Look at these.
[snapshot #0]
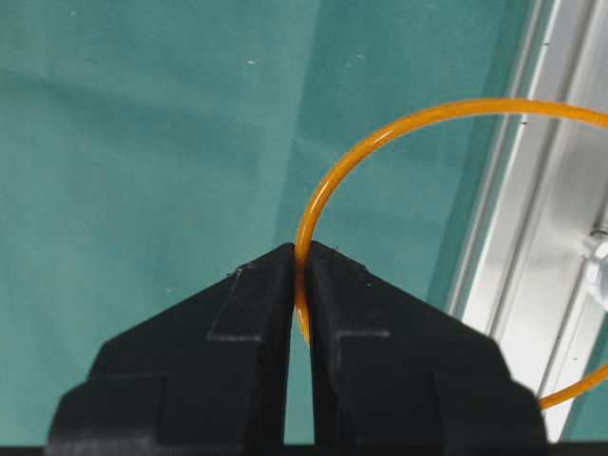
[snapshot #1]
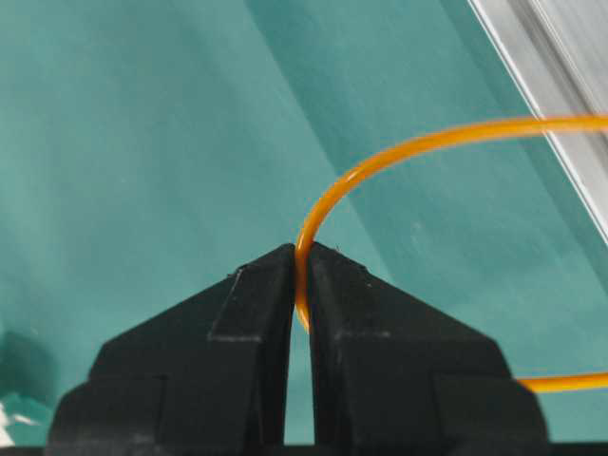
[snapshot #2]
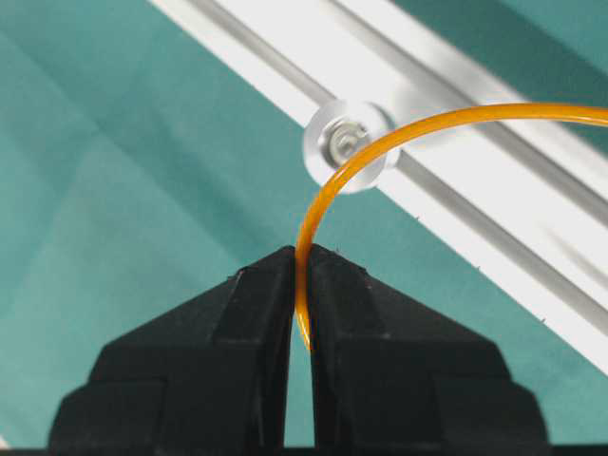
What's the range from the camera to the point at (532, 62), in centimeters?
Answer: 23 cm
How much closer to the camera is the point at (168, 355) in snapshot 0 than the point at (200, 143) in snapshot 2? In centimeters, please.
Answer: 22 cm
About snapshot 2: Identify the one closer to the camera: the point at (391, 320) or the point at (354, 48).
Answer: The point at (391, 320)
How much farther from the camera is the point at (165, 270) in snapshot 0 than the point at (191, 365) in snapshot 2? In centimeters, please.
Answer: 22 cm
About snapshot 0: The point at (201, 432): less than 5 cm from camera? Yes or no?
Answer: No
